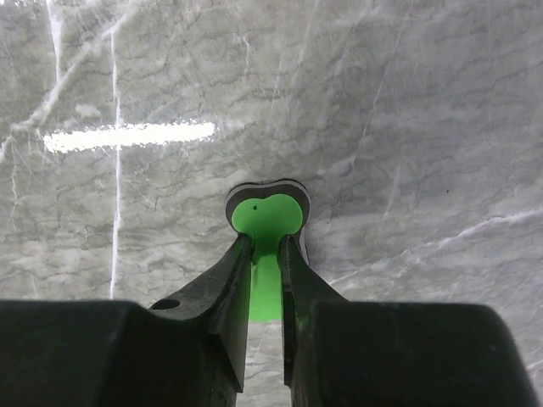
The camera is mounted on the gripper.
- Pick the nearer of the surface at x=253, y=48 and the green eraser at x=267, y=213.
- The surface at x=253, y=48, it seems.
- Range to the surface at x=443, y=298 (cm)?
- Depth: 19.5 centimeters.
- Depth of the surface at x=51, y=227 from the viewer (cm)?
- The camera is 16.4 centimeters from the surface at x=51, y=227.
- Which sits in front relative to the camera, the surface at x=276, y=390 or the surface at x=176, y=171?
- Should be the surface at x=176, y=171.
